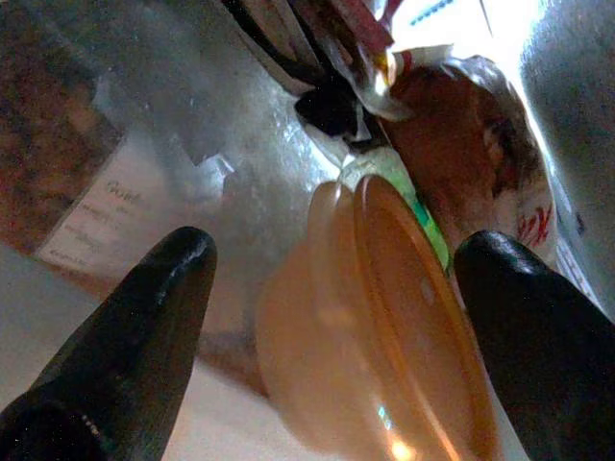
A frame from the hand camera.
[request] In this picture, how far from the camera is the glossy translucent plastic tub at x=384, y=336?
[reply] around 11.1 cm
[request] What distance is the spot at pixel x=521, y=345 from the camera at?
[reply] around 7.3 cm
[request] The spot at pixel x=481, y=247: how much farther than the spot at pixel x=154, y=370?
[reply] around 2.6 cm
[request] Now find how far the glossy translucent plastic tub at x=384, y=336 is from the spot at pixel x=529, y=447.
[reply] around 4.5 cm
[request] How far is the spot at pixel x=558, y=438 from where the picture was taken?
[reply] around 6.5 cm
